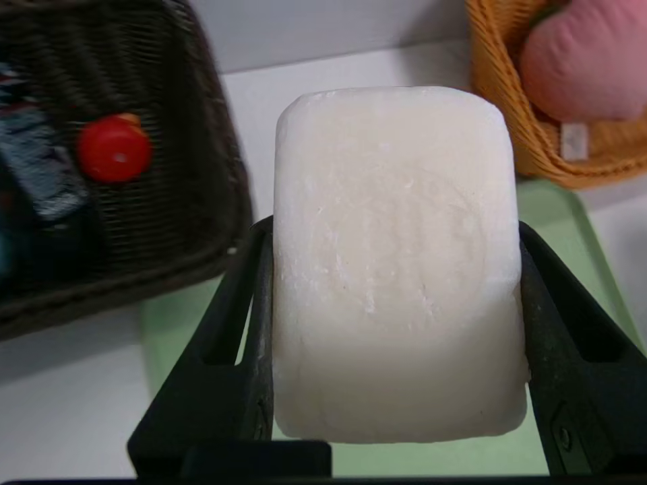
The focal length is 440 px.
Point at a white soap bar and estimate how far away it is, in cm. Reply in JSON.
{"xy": [399, 362], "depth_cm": 8.9}
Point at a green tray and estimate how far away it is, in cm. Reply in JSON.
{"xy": [501, 455], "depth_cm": 33.0}
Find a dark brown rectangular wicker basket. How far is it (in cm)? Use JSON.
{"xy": [109, 54], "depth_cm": 30.6}
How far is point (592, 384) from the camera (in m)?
0.068
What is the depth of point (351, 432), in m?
0.089
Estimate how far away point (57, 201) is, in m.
0.269
